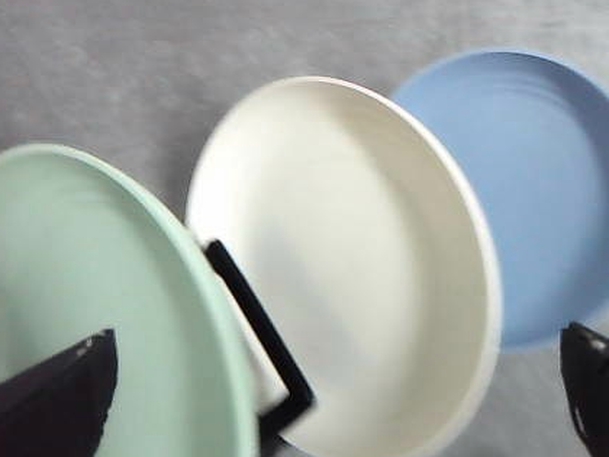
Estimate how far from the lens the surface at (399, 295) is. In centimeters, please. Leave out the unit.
33.7
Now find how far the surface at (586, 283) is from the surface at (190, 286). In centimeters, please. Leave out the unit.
27.7
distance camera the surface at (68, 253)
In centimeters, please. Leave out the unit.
28.8
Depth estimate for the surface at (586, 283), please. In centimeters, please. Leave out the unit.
41.0
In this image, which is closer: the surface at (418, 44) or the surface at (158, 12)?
surface at (158, 12)
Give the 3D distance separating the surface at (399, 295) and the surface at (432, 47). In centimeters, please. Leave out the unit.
39.1
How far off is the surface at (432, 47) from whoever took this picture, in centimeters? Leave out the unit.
65.3
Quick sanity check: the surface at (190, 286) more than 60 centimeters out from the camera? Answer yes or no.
No
